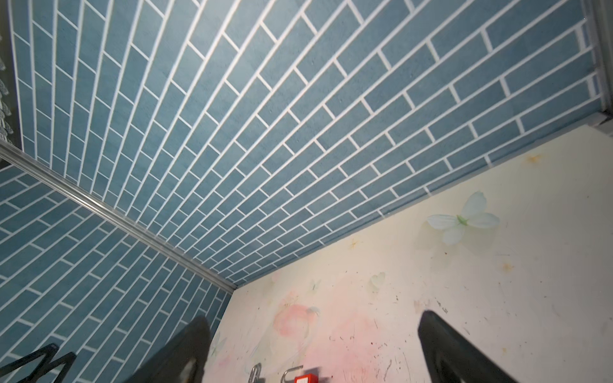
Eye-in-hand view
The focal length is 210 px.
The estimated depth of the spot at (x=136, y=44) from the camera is 42 cm.
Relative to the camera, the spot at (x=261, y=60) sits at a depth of 40 cm.
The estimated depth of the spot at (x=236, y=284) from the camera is 101 cm.
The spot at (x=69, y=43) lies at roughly 44 cm from the camera.
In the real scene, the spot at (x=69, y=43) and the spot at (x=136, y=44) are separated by 16 cm, point to point.
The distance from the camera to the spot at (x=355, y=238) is 58 cm.
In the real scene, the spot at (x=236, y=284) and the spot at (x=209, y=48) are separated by 89 cm, point to point.
